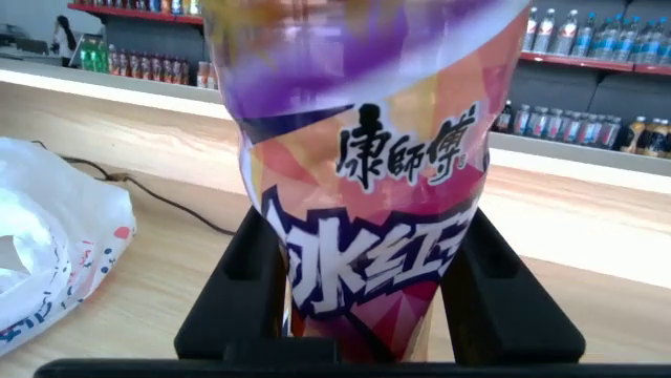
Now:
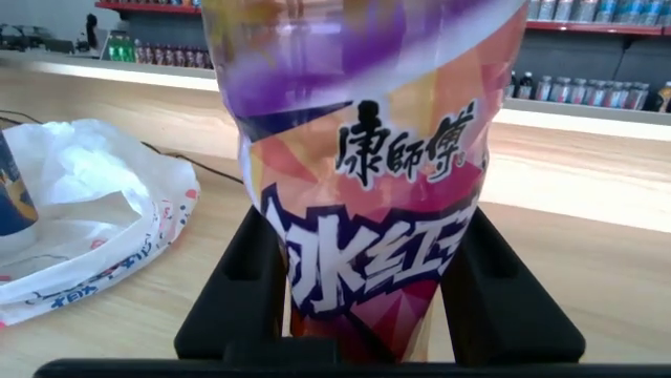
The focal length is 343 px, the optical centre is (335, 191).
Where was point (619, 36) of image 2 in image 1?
[592, 70]
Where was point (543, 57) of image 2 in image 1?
[521, 86]
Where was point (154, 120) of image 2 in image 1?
[104, 135]
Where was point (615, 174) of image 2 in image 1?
[606, 222]
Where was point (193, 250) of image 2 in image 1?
[113, 307]
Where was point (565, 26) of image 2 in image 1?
[541, 58]
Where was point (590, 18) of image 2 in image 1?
[567, 51]
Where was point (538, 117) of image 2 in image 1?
[525, 156]
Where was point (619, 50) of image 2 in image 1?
[592, 84]
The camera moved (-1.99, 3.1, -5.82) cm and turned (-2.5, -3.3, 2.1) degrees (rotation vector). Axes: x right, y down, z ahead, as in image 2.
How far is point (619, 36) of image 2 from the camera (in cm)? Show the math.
Same point in image 1: (592, 70)
Lens distortion: small
With the camera's turn undone = (592, 70) rotated by (2.5, 3.3, -2.1) degrees = (624, 36)
Parallax in x = 624 − 619 = 5 px, too small to triangulate
Estimated depth ≈ 166.6 cm
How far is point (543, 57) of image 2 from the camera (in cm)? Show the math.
Same point in image 1: (521, 86)
Lens distortion: small
With the camera's turn undone = (521, 86) rotated by (2.5, 3.3, -2.1) degrees = (546, 58)
Parallax in x = 546 − 543 = 3 px, too small to triangulate
Estimated depth ≈ 178.6 cm
